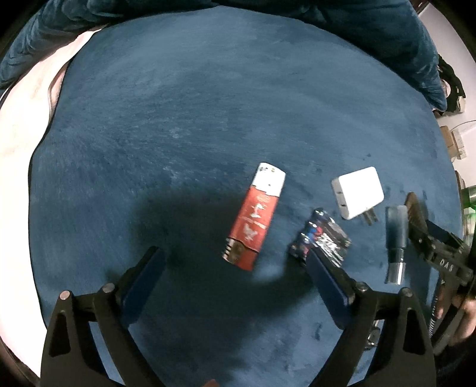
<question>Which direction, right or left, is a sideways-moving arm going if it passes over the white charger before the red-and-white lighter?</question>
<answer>left</answer>
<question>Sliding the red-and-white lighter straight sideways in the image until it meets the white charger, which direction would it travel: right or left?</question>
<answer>right</answer>
